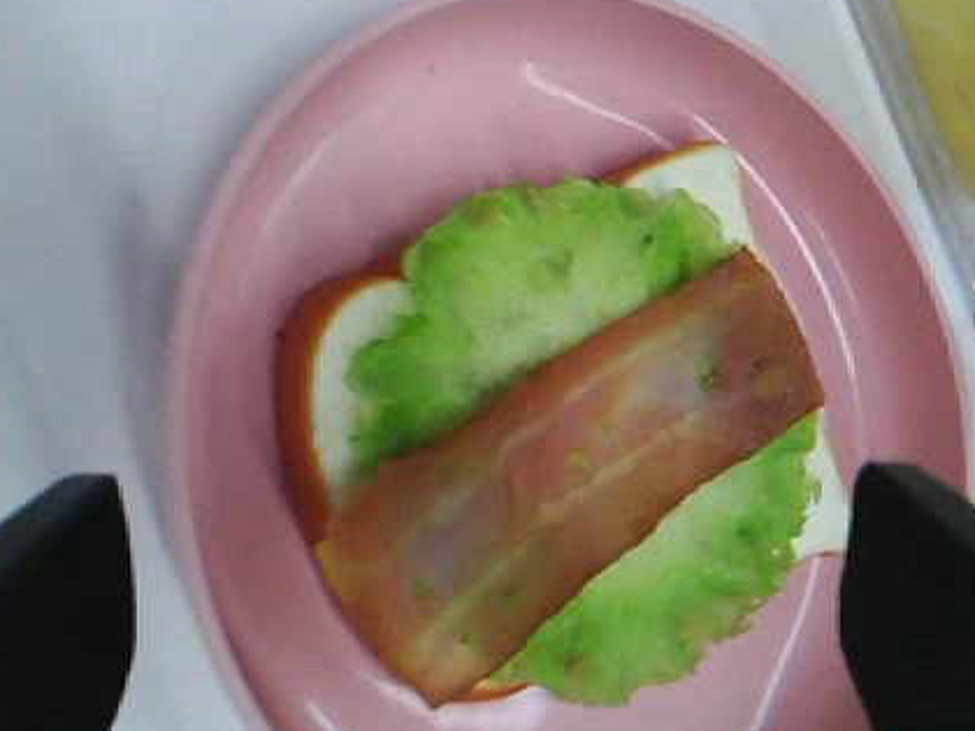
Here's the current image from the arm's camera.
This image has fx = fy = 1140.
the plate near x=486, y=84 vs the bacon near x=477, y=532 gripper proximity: The bacon.
